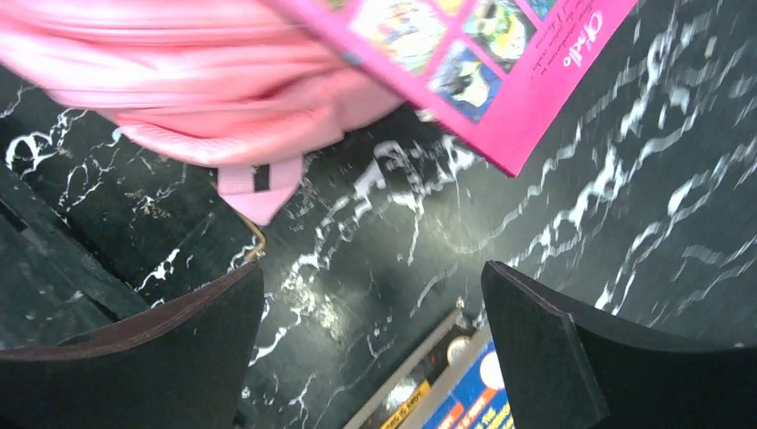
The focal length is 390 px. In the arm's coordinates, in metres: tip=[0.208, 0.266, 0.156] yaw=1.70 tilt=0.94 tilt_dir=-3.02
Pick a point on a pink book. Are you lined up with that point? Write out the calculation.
Pink book: pixel (487, 60)
Where the gripper would land if lowered straight down: (372, 256)
Error right in the image ≈ 0.045 m
Error up in the image ≈ 0.080 m
Image right, in the arm's axes = (cos(yaw), sin(yaw)) = (cos(1.70), sin(1.70)) = (-0.129, 0.992)
Image up, in the arm's axes = (-sin(yaw), cos(yaw)) = (-0.992, -0.129)
Move = error right × image right + error up × image up = 0.045 × (-0.129, 0.992) + 0.080 × (-0.992, -0.129) = (-0.085, 0.034) m
Target = tip + move = (0.208, 0.266) + (-0.085, 0.034) = (0.123, 0.300) m
Distance to move = √((-0.085)² + 0.034²) = 0.092 m
Lined up (within 0.02 m)? 0.092 ≥ 0.02, so no
